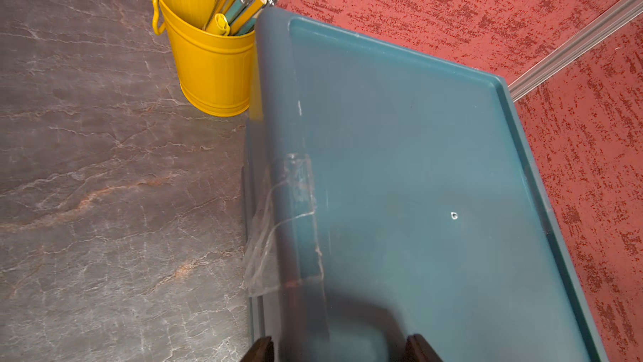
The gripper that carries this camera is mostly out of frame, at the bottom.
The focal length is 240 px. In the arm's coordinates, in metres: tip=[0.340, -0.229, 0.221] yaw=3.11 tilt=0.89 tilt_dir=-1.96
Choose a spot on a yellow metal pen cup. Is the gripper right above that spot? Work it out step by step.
Yellow metal pen cup: pixel (212, 58)
Where the gripper would land: (338, 347)
Error right in the picture ≈ -0.089 m
Error up in the picture ≈ 0.236 m
Picture right, in the arm's axes = (cos(yaw), sin(yaw)) = (cos(3.11), sin(3.11)) = (-1.000, 0.032)
Picture up, in the arm's axes = (-sin(yaw), cos(yaw)) = (-0.032, -1.000)
Move = error right · picture right + error up · picture up = -0.089 · (-1.000, 0.032) + 0.236 · (-0.032, -1.000) = (0.081, -0.239) m
Goal = tip + move = (0.340, -0.229) + (0.081, -0.239) = (0.421, -0.468) m
Length of the move = √(0.081² + (-0.239)²) = 0.252 m
Lined up (within 0.02 m)? 0.252 ≥ 0.02, so no
